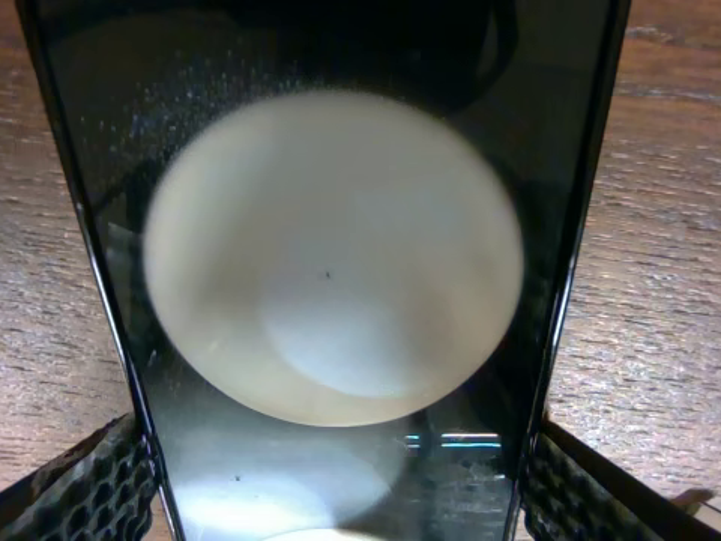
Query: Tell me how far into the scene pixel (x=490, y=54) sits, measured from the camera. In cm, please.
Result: That's 6.1 cm.
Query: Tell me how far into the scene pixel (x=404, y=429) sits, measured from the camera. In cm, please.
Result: That's 8.6 cm.
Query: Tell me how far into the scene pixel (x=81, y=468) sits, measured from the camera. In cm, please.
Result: That's 6.8 cm.
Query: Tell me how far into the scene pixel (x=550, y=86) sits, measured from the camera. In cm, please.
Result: That's 6.3 cm.
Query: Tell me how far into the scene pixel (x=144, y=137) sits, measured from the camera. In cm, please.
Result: That's 6.5 cm.
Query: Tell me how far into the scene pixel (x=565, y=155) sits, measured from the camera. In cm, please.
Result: That's 6.7 cm.
